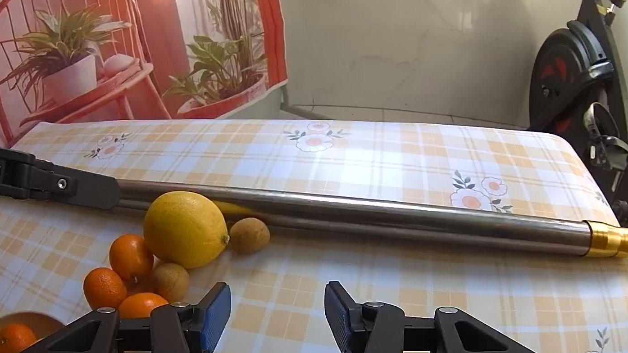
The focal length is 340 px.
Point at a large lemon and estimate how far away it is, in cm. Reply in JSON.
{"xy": [184, 228], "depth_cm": 22.0}
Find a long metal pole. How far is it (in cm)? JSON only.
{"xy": [409, 221], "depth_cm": 22.4}
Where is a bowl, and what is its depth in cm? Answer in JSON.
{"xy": [44, 325], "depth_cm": 19.3}
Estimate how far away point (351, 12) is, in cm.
105.8
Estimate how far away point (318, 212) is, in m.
0.242
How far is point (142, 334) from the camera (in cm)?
8.3
